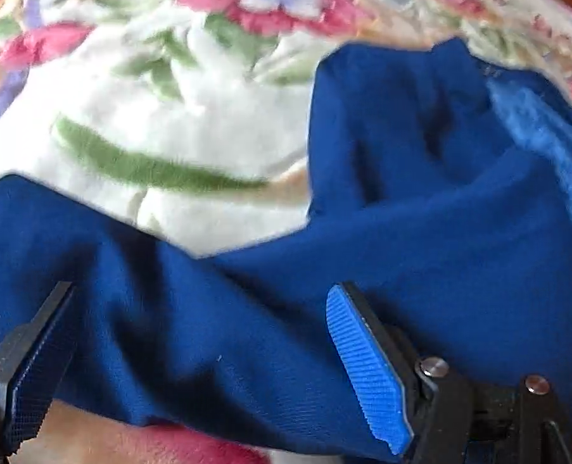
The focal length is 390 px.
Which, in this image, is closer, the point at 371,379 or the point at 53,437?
the point at 371,379

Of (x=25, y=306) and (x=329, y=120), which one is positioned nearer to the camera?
(x=25, y=306)

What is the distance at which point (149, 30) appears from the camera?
0.261 m

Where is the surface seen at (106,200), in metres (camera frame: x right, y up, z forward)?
(-0.087, 0.014, 0.174)

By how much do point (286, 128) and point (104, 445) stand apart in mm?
194

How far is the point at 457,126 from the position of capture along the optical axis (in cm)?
27.3

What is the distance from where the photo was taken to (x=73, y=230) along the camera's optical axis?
0.122 metres

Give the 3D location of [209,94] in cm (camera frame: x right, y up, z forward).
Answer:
(-4.6, 8.7, 23.3)

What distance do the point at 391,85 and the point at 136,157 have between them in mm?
168

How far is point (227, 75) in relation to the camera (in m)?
0.247

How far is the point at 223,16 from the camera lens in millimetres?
294

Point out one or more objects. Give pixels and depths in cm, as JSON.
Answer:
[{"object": "floral blanket", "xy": [150, 30], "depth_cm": 26.0}]

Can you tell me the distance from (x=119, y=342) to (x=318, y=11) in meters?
0.349

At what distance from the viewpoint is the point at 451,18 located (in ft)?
1.462

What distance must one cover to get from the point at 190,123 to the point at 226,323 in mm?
132

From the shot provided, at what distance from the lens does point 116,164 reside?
0.186 m

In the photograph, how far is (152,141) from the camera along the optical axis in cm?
20.1

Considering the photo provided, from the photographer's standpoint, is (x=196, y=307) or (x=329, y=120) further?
(x=329, y=120)
